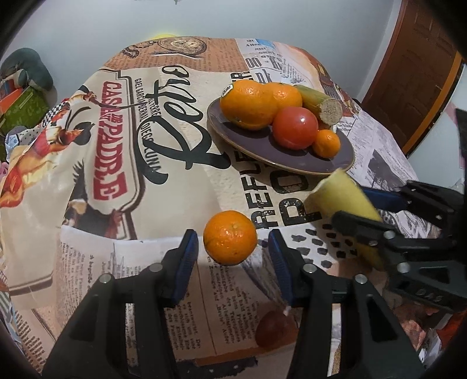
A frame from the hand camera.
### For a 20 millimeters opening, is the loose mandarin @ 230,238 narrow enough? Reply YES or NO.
NO.

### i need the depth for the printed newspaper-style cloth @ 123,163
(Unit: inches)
About 6.3 inches from the camera.

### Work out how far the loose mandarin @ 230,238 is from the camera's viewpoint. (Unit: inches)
I'd estimate 4.2 inches.

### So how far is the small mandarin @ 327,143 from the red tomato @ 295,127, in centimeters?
It comes to 4.2 centimeters.

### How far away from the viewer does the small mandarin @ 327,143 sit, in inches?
It's 6.8 inches away.

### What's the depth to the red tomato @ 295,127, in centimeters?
Depth: 16.4 centimeters.

